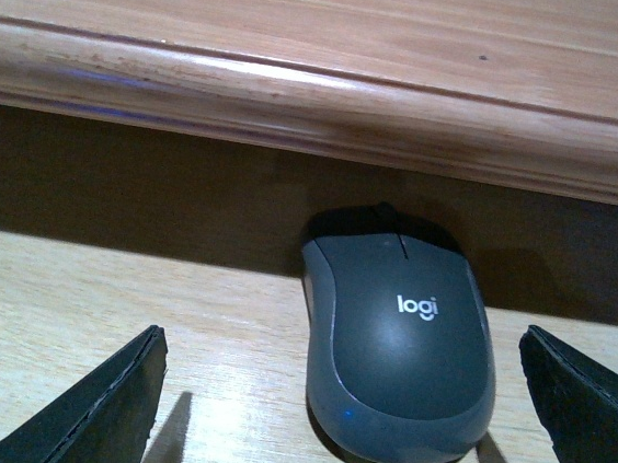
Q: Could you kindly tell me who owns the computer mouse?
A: I'm sorry, but I can't tell from the photo who owns it.
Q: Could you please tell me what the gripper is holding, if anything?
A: The gripper isn't holding anything, as its two dark fingers are apart with nothing gripped between them.
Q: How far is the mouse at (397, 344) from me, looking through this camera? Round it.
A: 5 inches
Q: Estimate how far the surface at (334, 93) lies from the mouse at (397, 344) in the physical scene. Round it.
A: 3 inches
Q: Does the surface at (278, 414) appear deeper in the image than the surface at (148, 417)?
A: Yep
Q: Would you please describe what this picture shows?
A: A dark grey computer mouse with a "logi" logo rests on a light wood-grained surface near a rounded brown wooden edge, with two black ridged gripper fingers visible in the lower corners.
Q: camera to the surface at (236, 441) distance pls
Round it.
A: 5 inches
